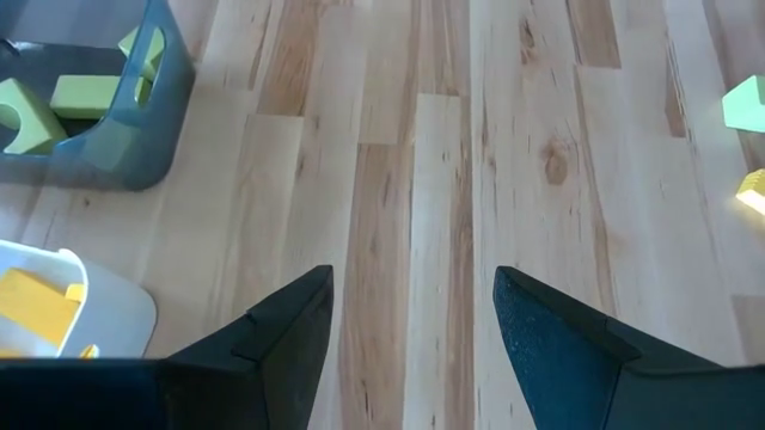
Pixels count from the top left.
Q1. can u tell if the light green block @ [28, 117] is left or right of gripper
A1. It's left for the light green block @ [28, 117].

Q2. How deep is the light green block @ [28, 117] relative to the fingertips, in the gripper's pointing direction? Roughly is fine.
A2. About 166mm.

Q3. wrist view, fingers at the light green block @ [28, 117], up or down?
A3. That's a move up.

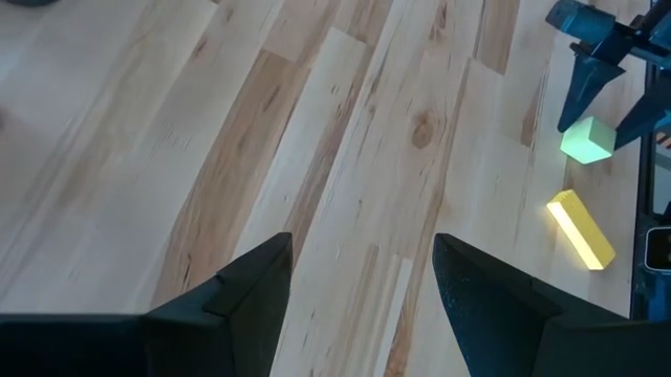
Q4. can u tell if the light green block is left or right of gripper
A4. It's right for the light green block.

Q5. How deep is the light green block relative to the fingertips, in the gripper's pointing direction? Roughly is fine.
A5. About 221mm.

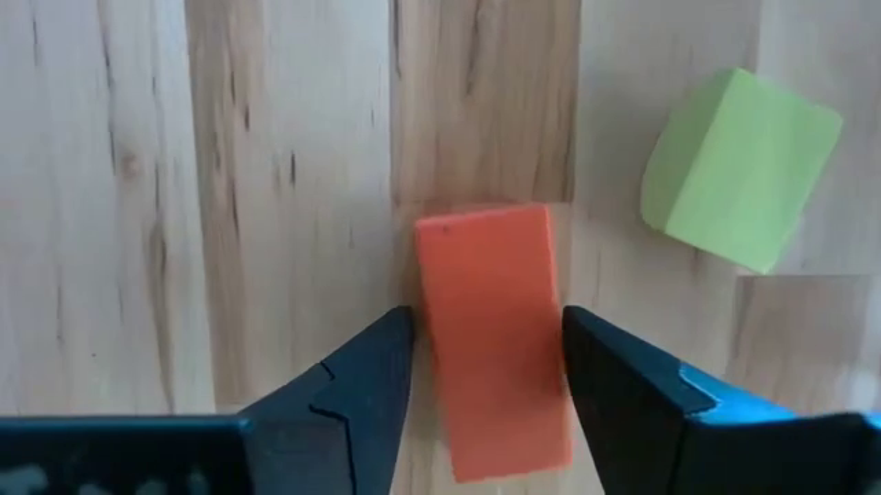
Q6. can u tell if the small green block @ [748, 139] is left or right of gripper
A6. It's right for the small green block @ [748, 139].

